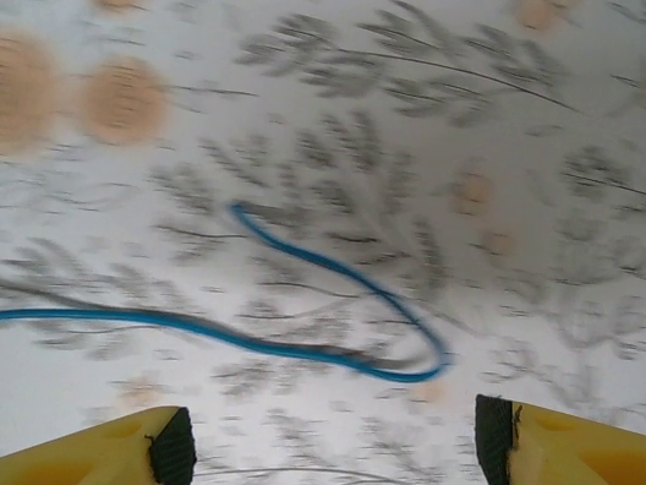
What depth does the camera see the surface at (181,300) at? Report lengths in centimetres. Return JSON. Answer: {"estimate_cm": 16.1}
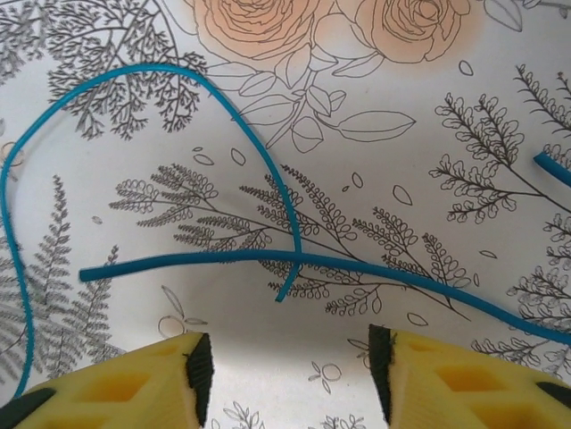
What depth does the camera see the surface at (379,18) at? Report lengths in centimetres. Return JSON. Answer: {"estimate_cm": 9.1}
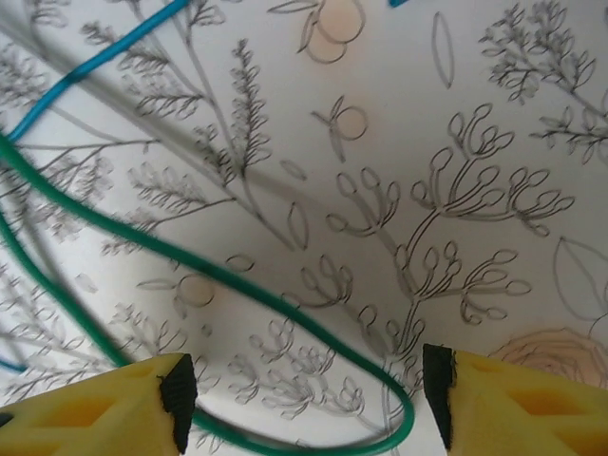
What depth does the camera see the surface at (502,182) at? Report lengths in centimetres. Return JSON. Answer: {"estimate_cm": 8.3}
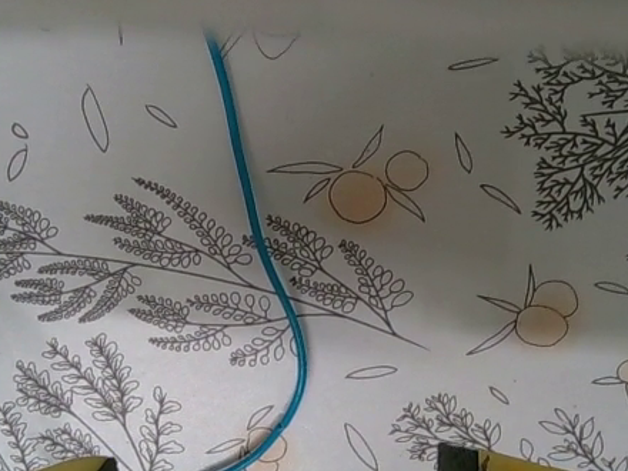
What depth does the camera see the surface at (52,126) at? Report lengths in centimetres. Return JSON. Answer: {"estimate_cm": 11.2}
